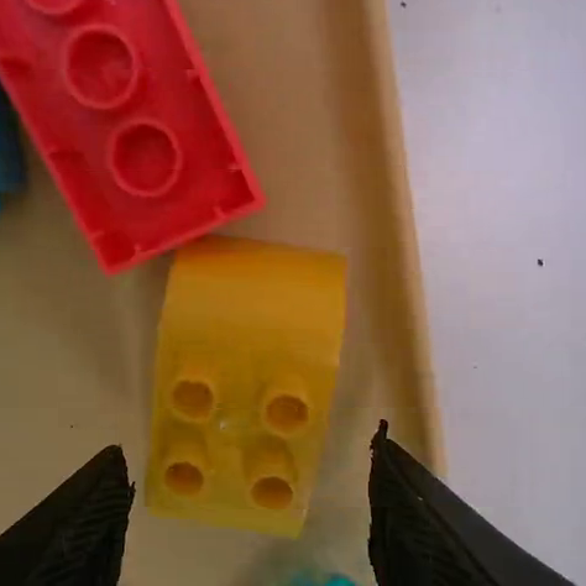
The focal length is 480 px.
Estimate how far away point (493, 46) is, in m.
0.088
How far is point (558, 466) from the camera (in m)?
0.111
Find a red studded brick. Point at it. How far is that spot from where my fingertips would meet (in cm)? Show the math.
Where the fingertips would meet: at (249, 469), depth ~ 9.5 cm
Red studded brick: at (193, 177), depth ~ 8.3 cm
Ahead = object depth - fingertip depth = 8.3 - 9.5 = -1.2 cm
Right of the fingertips ~ -1.0 cm
Down from the fingertips ~ -5.5 cm
Distance = sqrt(ahead**2 + right**2 + down**2) = sqrt((-1.2)**2 + (-1.0)**2 + (-5.5)**2) = 5.7 cm
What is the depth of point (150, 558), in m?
0.124
